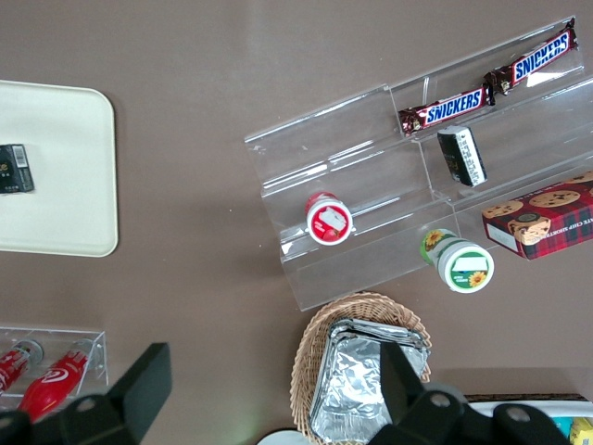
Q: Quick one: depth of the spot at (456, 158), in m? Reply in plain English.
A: From the lens, the spot at (456, 158) is about 0.453 metres away.
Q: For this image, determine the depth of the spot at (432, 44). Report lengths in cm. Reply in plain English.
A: Along the camera's viewing axis, the spot at (432, 44) is 53.8 centimetres out.
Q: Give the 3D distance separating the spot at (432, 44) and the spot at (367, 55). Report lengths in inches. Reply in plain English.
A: The real-world distance between the spot at (432, 44) and the spot at (367, 55) is approximately 3.8 inches.
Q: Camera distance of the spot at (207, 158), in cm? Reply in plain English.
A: In this image, the depth of the spot at (207, 158) is roughly 57.3 centimetres.
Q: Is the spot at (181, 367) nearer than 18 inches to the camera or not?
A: No.
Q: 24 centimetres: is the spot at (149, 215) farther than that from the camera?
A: Yes.
